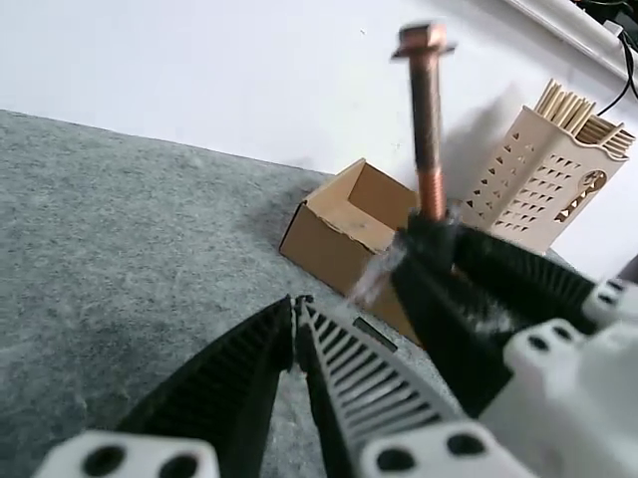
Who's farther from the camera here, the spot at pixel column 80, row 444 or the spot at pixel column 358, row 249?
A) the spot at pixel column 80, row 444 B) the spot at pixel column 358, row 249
B)
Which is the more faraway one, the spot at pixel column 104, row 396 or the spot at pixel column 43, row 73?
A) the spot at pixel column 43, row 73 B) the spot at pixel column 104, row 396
A)
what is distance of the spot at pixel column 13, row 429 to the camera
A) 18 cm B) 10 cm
A)
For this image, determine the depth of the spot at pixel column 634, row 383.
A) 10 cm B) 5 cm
A)
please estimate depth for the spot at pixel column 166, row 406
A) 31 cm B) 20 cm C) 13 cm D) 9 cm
D)
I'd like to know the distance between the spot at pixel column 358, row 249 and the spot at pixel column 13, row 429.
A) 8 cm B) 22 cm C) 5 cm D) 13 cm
B)
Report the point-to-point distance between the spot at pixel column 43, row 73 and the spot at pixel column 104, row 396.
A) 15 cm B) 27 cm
B)
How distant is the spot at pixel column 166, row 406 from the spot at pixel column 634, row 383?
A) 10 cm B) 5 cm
A)
